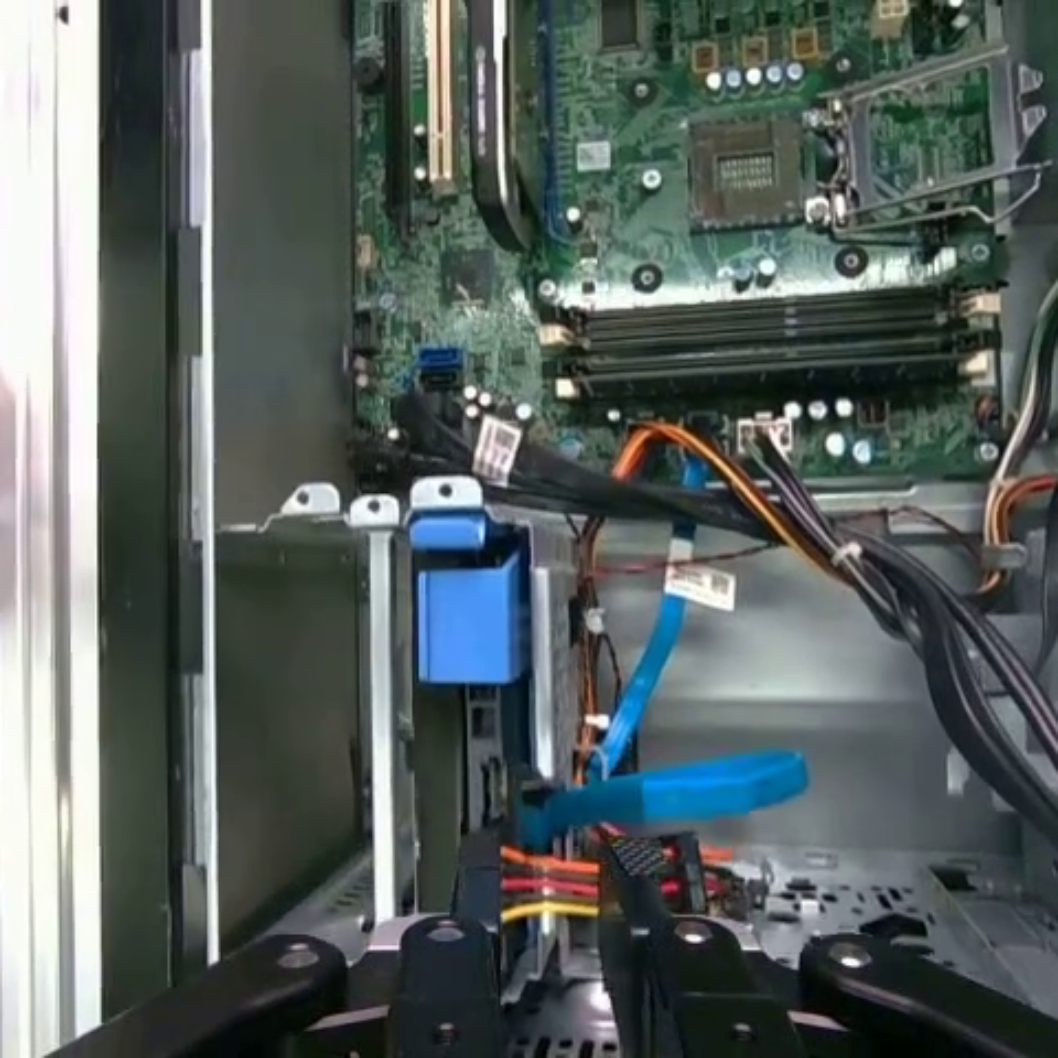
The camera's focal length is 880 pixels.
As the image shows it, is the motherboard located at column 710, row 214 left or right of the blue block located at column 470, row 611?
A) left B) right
B)
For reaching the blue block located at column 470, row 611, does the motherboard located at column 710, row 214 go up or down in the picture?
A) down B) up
A)
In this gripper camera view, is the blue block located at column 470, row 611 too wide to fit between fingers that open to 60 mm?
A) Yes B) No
B)
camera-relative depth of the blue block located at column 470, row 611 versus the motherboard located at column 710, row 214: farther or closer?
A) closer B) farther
A)
